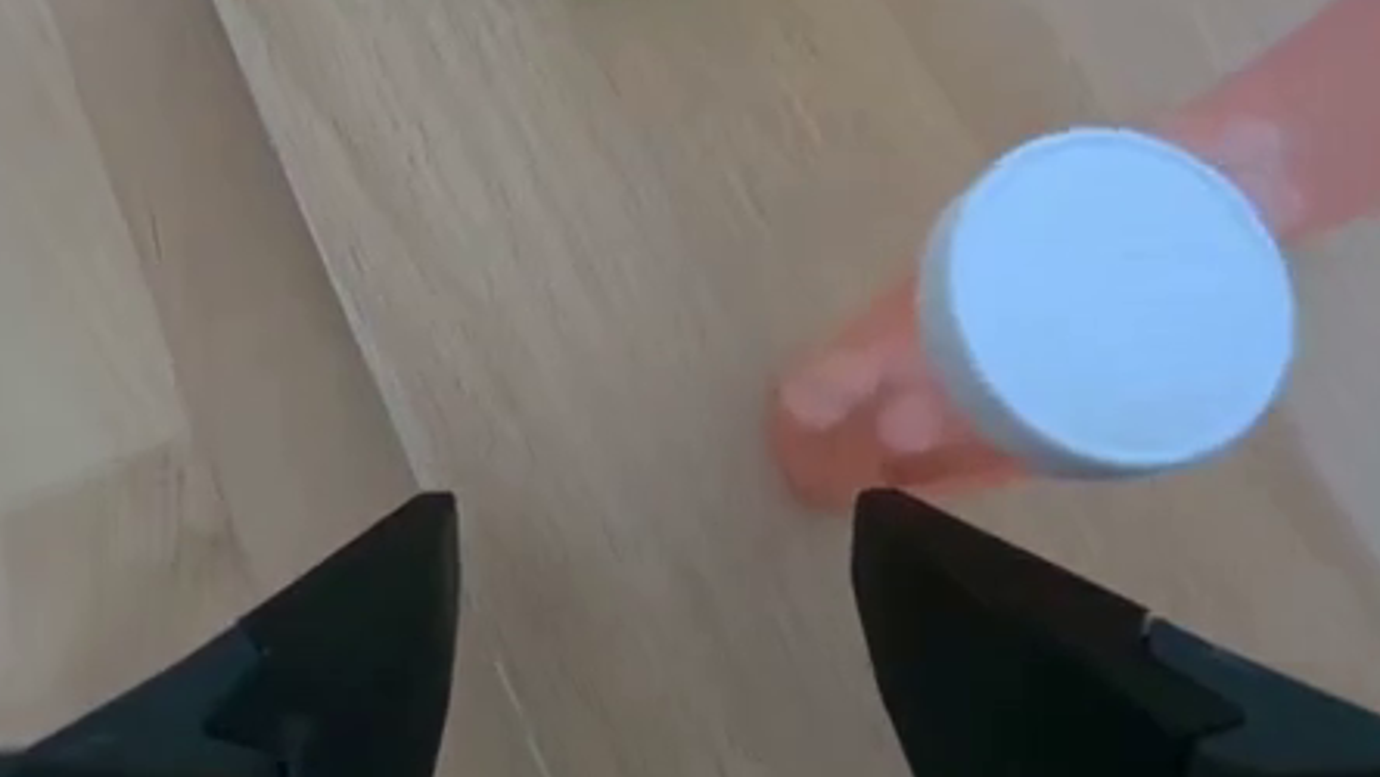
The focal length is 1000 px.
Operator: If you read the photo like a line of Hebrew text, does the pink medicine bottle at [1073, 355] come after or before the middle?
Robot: Before.
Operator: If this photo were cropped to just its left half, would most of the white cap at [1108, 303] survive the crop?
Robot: No.
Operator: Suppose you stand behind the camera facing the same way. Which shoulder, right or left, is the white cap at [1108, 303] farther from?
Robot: Left.
